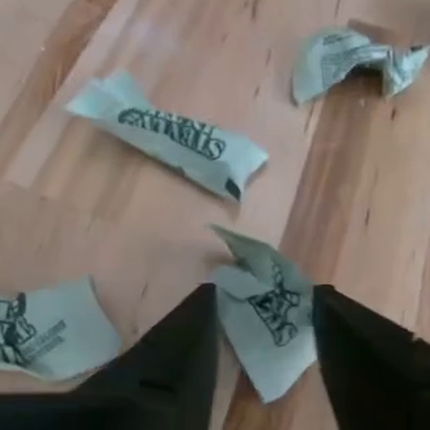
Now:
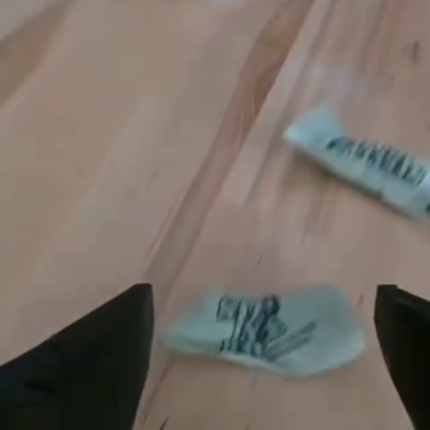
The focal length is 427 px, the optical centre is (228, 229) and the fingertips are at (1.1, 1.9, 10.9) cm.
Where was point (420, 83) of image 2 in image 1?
[254, 43]
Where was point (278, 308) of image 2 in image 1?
[24, 307]
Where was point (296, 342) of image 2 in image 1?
[49, 344]
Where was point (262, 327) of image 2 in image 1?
[12, 328]
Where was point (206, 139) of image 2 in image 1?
out of view
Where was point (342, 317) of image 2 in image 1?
[91, 314]
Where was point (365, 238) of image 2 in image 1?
[161, 220]
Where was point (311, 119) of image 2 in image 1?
[102, 89]
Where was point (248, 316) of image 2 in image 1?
out of view
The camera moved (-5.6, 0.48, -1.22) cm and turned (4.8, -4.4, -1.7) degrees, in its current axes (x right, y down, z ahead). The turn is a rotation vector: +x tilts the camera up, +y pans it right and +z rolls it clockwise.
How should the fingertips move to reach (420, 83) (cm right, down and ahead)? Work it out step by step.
In image 1: (254, 43)
Lens distortion: small
With the camera's turn undone = (254, 43) rotated by (-4.8, 4.4, 1.7) degrees = (291, 84)
Parallax in x = 291 - 420 = -129 px
Pixels from centre = 291 - 228 = 63 px
Depth = (focal length * move right - pixels from centre * move ahead) / parallax = (427 * (-5.6) - 63 * (-1.22)) / (-129) = (-2391.2 - (-76.86)) / (-129) = -2314.34 / (-129) = 17.9 cm
Right of the camera = (x - centre x) * depth / focal length = (420 - 228) * 17.9 / 427 = 8.0 cm
Down from the camera = (y - centre y) * depth / focal length = (83 - 229) * 17.9 / 427 = -6.1 cm
Offset = (right, down, depth) - fingertips = (8.0, -6.1, 17.9) - (1.1, 1.9, 10.9) = (6.9, -8.0, 7.0) cm
If I closed now, would that point be between the fingertips? no
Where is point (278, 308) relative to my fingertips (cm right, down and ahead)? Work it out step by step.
In image 1: (24, 307)
Lens distortion: small
With the camera's turn undone = (24, 307) rotated by (-4.8, 4.4, 1.7) degrees = (57, 336)
Parallax in x = 57 - 278 = -221 px
Pixels from centre = 57 - 228 = -171 px
Depth = (focal length * move right - pixels from centre * move ahead) / parallax = (427 * (-5.6) - (-171) * (-1.22)) / (-221) = (-2391.2 - 208.62) / (-221) = -2599.82 / (-221) = 11.8 cm
Right of the camera = (x - centre x) * depth / focal length = (278 - 228) * 11.8 / 427 = 1.4 cm
Down from the camera = (y - centre y) * depth / focal length = (308 - 229) * 11.8 / 427 = 2.2 cm
Offset = (right, down, depth) - fingertips = (1.4, 2.2, 11.8) - (1.1, 1.9, 10.9) = (0.3, 0.3, 0.9) cm
If I closed now, would that point be between the fingertips? maybe
